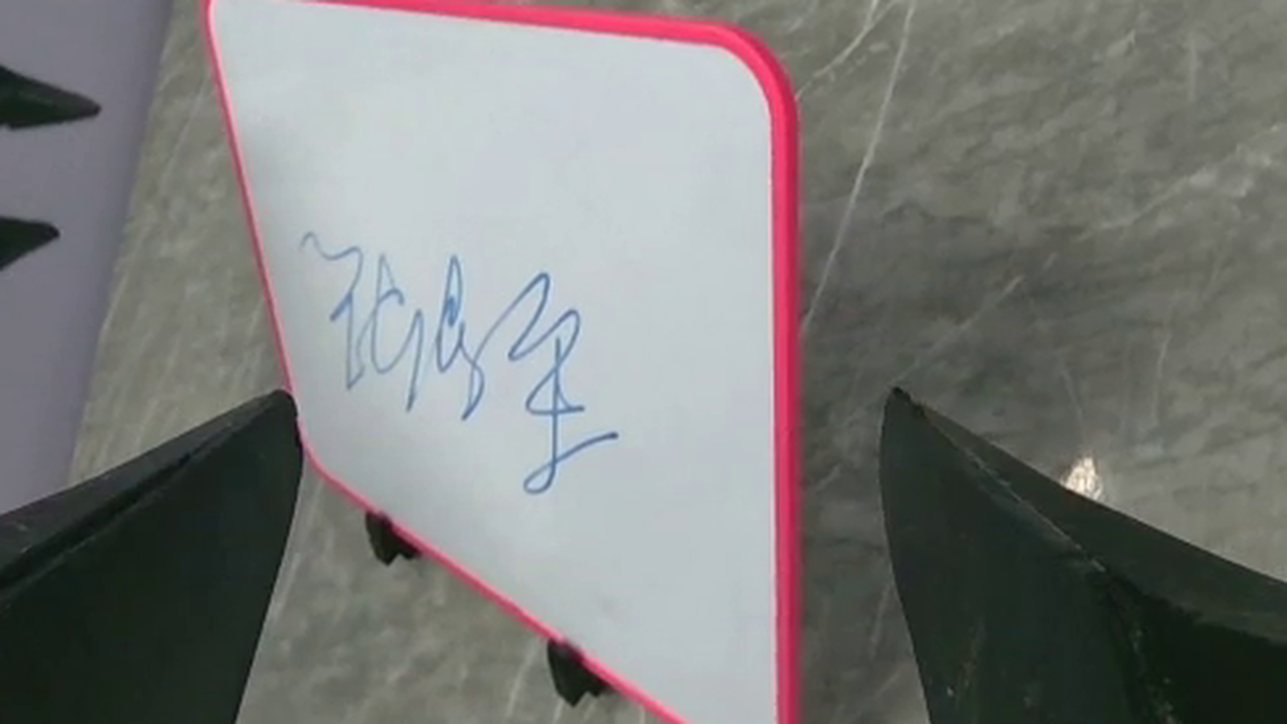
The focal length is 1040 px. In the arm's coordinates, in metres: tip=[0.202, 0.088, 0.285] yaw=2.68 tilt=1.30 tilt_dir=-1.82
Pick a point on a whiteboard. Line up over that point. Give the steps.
Whiteboard: at (522, 209)
Going straight down, the gripper lands at: (1116, 571)
Offset right in the image ≈ -0.140 m
Offset up in the image ≈ 0.121 m
Image right, in the arm's axes = (cos(yaw), sin(yaw)) = (cos(2.68), sin(2.68)) = (-0.895, 0.445)
Image up, in the arm's axes = (-sin(yaw), cos(yaw)) = (-0.445, -0.895)
Move = offset right · image right + offset up · image up = -0.140 · (-0.895, 0.445) + 0.121 · (-0.445, -0.895) = (0.071, -0.171) m
Target = tip + move = (0.202, 0.088) + (0.071, -0.171) = (0.273, -0.083) m
Length of the move = √(0.071² + (-0.171)²) = 0.185 m
Lined up to begin with (within 0.02 m)? 0.185 ≥ 0.02, so no
